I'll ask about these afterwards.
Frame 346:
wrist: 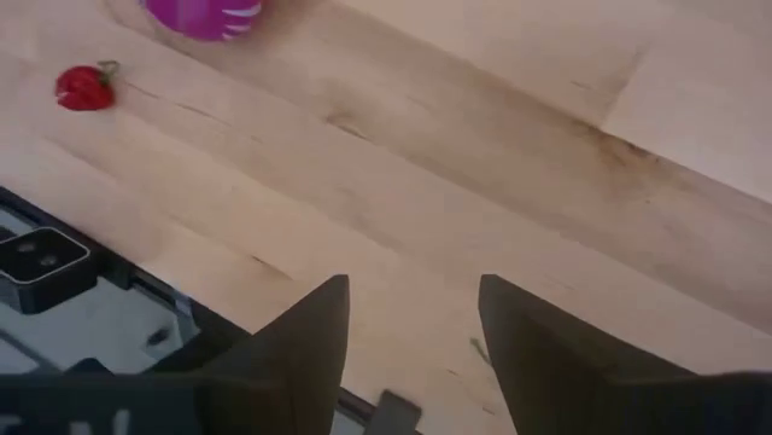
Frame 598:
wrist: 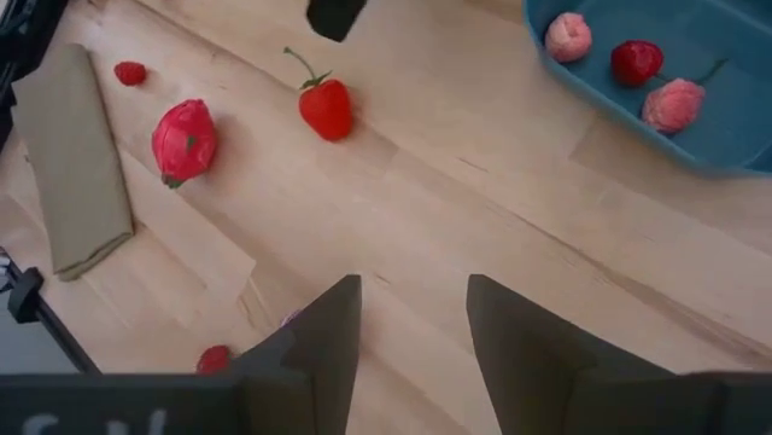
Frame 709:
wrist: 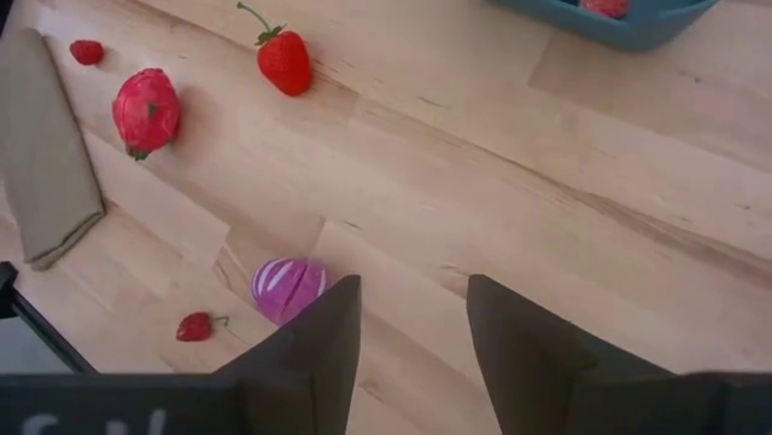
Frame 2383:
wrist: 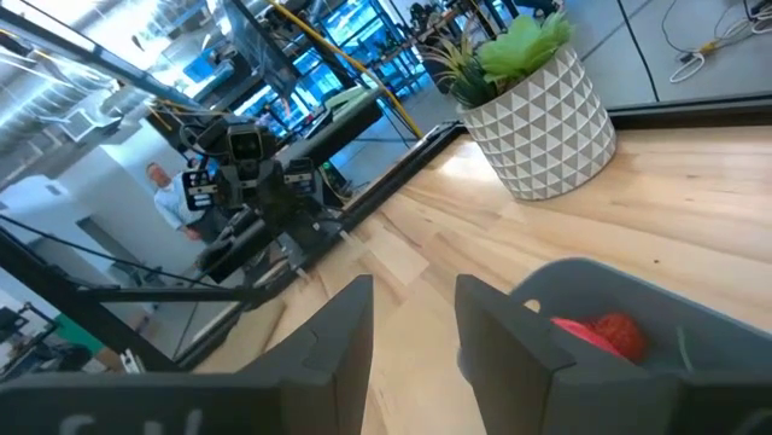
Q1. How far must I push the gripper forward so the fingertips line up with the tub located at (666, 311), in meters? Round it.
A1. 0.07 m

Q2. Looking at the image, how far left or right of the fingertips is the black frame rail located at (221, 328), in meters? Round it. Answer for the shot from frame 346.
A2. Left: 0.12 m

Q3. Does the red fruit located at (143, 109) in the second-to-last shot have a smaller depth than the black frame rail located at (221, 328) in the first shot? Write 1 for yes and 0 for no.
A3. 0

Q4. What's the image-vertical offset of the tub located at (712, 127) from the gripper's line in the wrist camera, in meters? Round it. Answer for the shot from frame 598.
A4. Up: 0.03 m

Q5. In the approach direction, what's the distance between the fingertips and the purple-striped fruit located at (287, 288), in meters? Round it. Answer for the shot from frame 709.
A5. 0.12 m

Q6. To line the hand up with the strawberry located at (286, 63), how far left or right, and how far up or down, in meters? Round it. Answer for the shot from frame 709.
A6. Left: 0.08 m; up: 0.06 m

